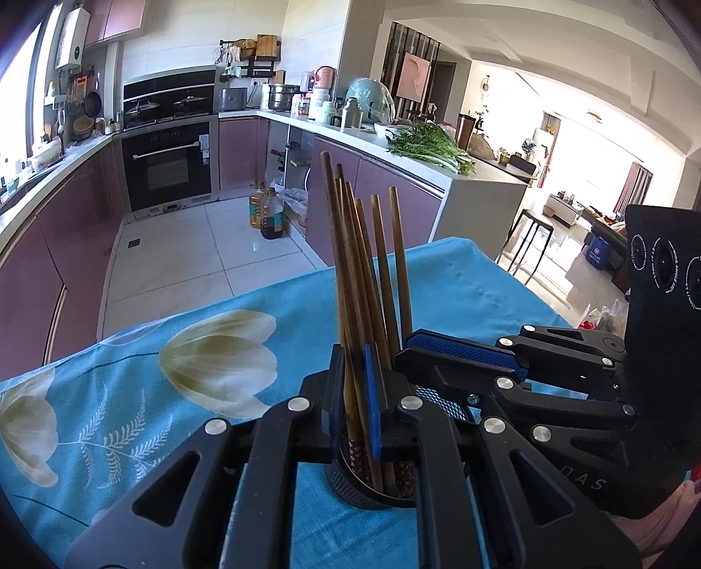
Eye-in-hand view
Estimate the distance from the camera to point (146, 173). Answer in centimeters. Format: JSON Answer: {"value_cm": 154}
does point (288, 243) sit closer to the lens than point (334, 282) does
Format: JSON Answer: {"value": false}
Does the camera see point (458, 171) at a greater distance than point (238, 181)? Format: JSON Answer: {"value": false}
How much distance separates the camera from point (147, 144)? Answer in centimeters. Format: JSON Answer: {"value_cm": 141}
In this image, is point (303, 227) over 300 cm away from the camera? Format: JSON Answer: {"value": false}
how far apart point (146, 173) and point (288, 243)
Answer in centimeters. Format: JSON Answer: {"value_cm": 137}
